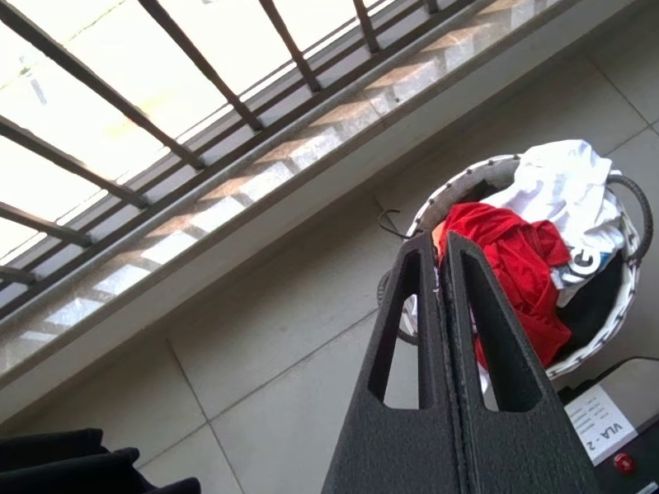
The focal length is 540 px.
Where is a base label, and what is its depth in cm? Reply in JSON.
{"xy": [595, 431], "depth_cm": 87.0}
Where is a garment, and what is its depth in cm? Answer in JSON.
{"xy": [514, 273], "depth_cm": 78.6}
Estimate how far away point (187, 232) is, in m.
1.050
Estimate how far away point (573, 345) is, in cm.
84.6
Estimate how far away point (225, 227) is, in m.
1.054
